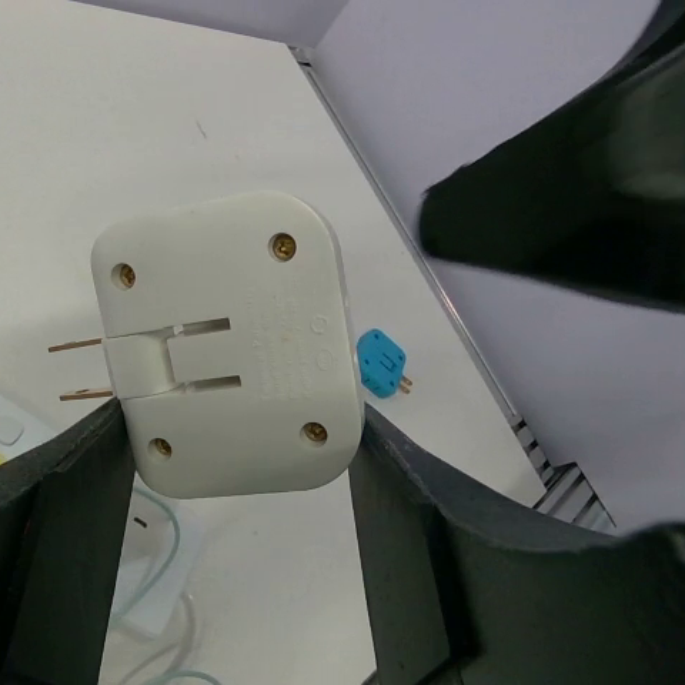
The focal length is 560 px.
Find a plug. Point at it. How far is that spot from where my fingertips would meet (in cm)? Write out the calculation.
Where the fingertips would meet: at (245, 412), depth ≈ 14.9 cm
Plug: at (381, 360), depth ≈ 57.6 cm
Ahead = object depth − fingertip depth = 57.6 − 14.9 = 42.7 cm
Right of the fingertips ≈ 12.3 cm
Down from the fingertips ≈ -0.3 cm
Total distance = √(ahead² + right² + down²) = √(42.7² + 12.3² + (-0.3)²) = 44.4 cm
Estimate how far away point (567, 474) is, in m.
0.709
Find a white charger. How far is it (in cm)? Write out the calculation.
Location: (227, 343)
Edge pixels: (206, 203), (251, 492)
Apparent size = √((251 − 206)² + (492 − 203)²) = 292 px
Real size ≈ 6.4 cm
Distance from the camera = focal length × real size / apparent size = 560 × 6.4 / 292 = 12.3 cm
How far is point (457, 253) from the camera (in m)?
0.119
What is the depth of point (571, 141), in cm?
11.6
